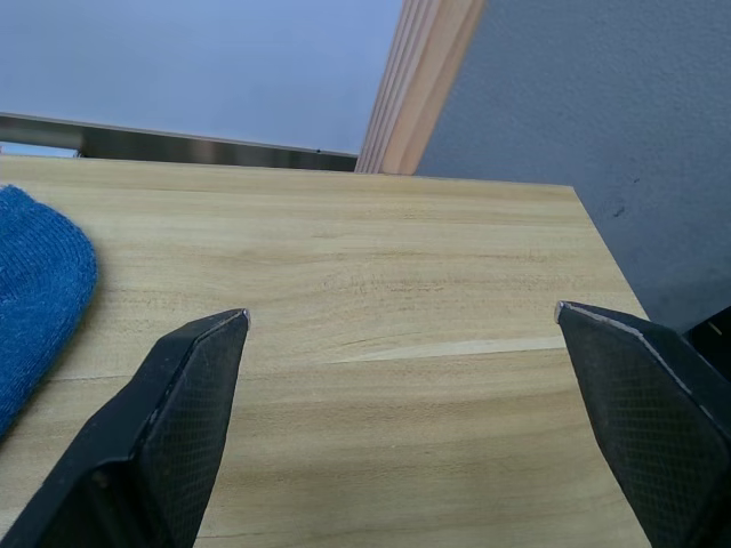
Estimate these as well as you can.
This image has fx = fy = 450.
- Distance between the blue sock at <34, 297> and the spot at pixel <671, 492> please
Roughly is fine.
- roughly 19cm
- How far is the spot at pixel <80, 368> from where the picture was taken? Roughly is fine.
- 15cm, roughly.
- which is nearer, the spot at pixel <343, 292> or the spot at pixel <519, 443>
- That would be the spot at pixel <519, 443>.
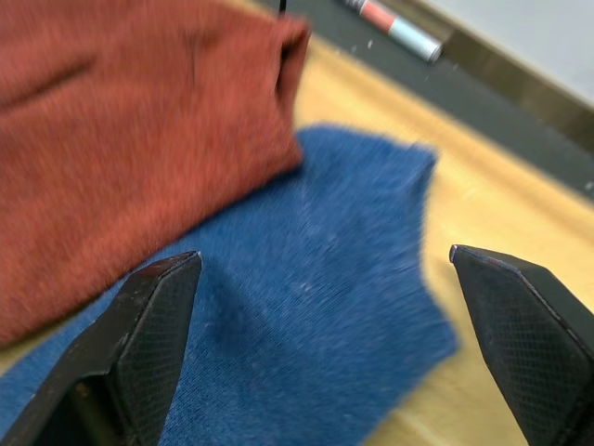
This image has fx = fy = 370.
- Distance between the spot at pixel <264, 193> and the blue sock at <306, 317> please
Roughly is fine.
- roughly 5cm
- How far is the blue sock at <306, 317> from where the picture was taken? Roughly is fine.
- 11cm, roughly.
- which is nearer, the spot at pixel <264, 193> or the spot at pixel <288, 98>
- That would be the spot at pixel <264, 193>.
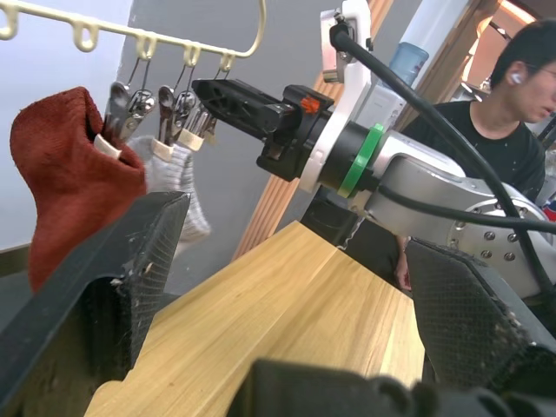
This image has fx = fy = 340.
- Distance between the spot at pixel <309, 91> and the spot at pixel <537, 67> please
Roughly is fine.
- roughly 89cm
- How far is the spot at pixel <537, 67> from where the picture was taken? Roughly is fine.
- 81cm, roughly.
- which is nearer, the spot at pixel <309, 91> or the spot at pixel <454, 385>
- That would be the spot at pixel <454, 385>.
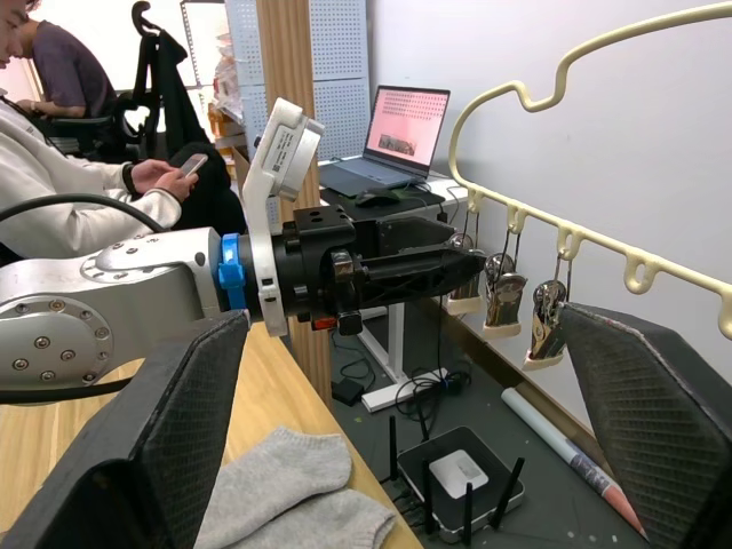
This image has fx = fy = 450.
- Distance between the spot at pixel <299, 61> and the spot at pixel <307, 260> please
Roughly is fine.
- roughly 29cm
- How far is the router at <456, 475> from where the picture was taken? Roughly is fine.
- 101cm, roughly.
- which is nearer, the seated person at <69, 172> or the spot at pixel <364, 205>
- That would be the seated person at <69, 172>.
